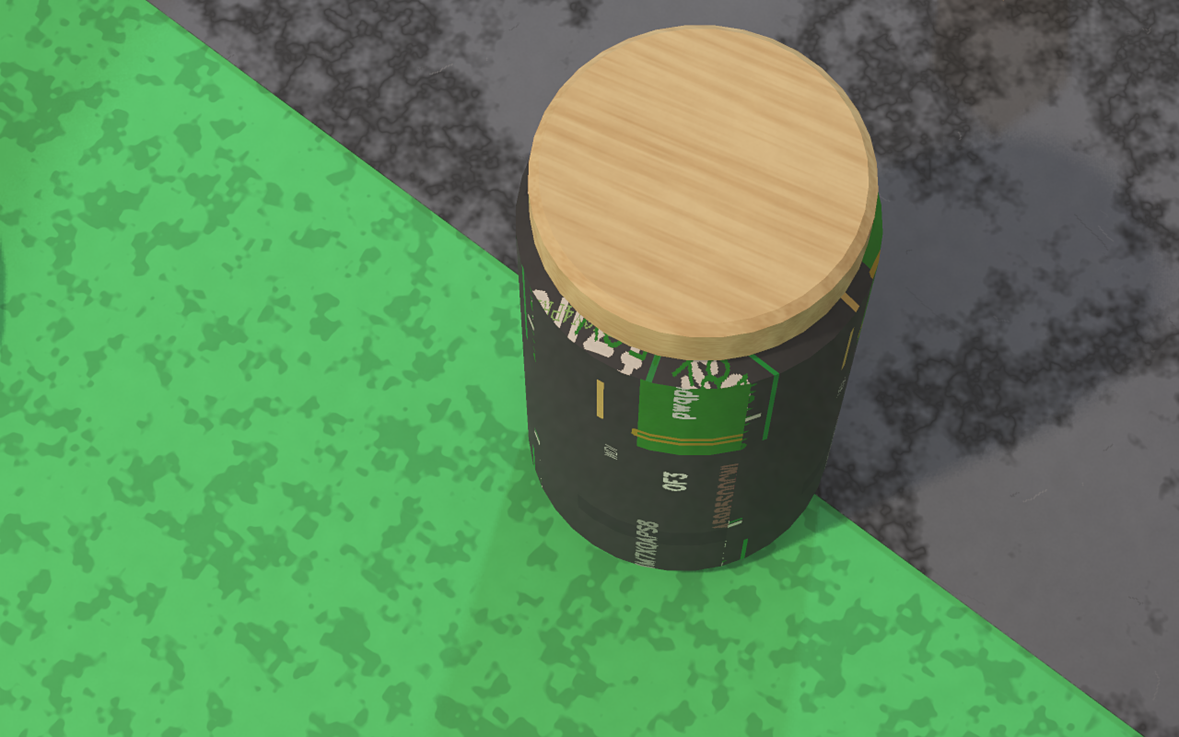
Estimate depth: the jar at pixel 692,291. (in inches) 17.7 inches
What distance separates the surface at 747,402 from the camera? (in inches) 18.6 inches
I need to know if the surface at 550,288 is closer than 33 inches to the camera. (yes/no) Yes
